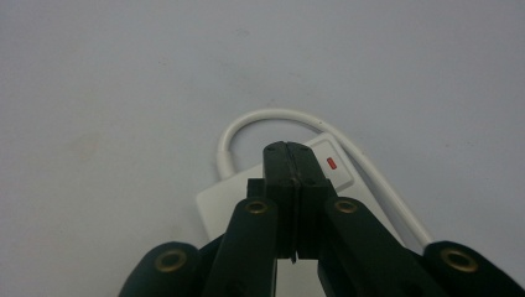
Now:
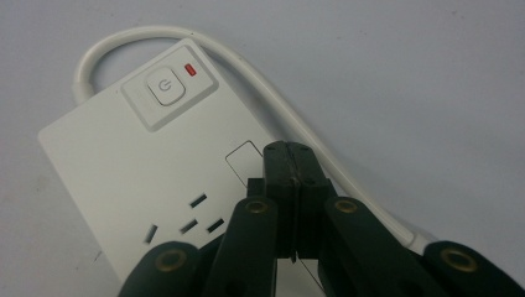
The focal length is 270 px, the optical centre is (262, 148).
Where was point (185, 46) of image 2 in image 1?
[327, 140]
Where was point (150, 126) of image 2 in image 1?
hidden
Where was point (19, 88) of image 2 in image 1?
[166, 143]
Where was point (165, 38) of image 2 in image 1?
[294, 121]
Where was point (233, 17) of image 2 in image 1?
[353, 112]
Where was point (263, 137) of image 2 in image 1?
hidden
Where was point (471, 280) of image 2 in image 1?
on the gripper
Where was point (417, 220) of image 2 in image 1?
out of view
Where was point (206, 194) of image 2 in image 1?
hidden
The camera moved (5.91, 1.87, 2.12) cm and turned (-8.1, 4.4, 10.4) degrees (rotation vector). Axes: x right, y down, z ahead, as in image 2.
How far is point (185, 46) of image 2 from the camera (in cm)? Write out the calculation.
Same point in image 1: (327, 140)
Lens distortion: small
Corrected for the turn = (327, 140) rotated by (8.1, -4.4, -10.4) degrees = (300, 92)
Disparity in x = 300 - 185 = 115 px
Pixels from centre = 300 - 262 = 38 px
Depth = (focal length * move right - pixels from centre * move ahead) / disparity = (270 * 5.91 - 38 * 2.12) / 115 = (1595.7 - 80.56) / 115 = 1515.14 / 115 = 13.2 cm
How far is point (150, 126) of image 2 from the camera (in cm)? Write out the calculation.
Same point in image 1: hidden, so can't triangulate
Depth: about 12.0 cm
